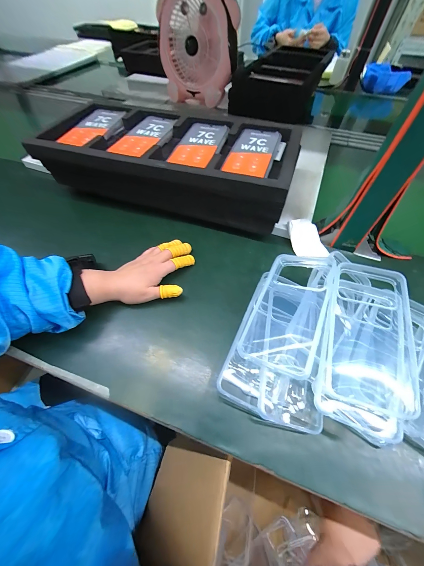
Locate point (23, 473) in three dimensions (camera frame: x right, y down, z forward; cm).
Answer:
(-16.2, 16.3, 19.1)

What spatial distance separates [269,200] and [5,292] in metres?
0.367

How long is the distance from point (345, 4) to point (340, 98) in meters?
0.526

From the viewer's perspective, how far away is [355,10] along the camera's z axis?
3.501 ft

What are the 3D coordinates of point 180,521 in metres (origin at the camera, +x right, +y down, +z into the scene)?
(-0.042, 0.319, 0.299)

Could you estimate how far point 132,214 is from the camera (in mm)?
467

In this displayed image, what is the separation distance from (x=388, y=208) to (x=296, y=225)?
0.132 m

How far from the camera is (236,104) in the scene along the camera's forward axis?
67.6cm

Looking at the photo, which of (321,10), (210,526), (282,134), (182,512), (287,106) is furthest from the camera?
(321,10)

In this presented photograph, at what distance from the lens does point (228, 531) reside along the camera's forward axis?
17.82 inches

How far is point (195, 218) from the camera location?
1.416 ft

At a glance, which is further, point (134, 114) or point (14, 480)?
point (134, 114)

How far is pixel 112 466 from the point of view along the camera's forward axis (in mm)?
328

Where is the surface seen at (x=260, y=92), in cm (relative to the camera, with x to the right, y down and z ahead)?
(14.2, -55.6, 65.1)

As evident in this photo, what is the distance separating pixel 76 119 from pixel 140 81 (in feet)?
2.218

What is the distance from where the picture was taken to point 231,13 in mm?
563

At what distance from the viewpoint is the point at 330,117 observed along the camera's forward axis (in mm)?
1029

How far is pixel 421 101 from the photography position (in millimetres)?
233

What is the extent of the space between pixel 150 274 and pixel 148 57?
1.087 metres

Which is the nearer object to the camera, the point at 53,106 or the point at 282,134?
the point at 282,134

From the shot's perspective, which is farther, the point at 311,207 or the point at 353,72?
the point at 353,72

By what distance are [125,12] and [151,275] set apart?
5.832ft

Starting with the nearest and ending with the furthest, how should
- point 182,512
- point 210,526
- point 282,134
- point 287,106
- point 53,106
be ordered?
point 210,526 → point 182,512 → point 282,134 → point 287,106 → point 53,106
